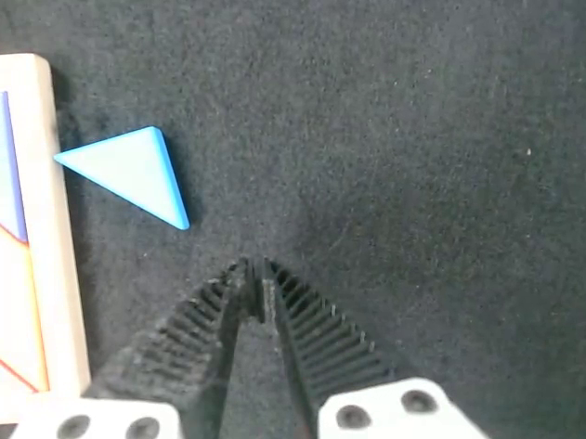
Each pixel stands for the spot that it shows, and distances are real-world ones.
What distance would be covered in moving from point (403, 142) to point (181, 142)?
0.07 m

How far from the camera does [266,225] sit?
144 mm

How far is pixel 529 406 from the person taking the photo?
15.2 cm

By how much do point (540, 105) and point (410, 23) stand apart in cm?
5.1

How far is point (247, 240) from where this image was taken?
0.14 meters

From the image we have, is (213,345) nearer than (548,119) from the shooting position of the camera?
Yes

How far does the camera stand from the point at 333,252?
0.14m

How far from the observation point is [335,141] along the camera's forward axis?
5.56 inches

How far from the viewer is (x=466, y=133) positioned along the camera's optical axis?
141mm

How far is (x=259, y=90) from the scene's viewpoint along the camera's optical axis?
5.48 inches

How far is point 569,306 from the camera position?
14.8 centimetres

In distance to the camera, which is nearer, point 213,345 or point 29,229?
point 213,345

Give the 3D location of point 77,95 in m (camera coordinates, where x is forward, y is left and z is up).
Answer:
(0.139, 0.071, 0.041)

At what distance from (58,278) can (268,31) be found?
105mm

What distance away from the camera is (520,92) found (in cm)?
13.9

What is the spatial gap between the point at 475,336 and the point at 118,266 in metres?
0.13

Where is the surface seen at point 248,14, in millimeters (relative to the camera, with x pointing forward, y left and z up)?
(136, 14, 67)

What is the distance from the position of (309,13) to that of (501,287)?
0.11m

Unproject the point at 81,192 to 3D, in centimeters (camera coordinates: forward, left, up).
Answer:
(14.3, 7.2, 0.9)

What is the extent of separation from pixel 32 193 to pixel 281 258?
0.273 ft

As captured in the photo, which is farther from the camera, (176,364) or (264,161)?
(264,161)
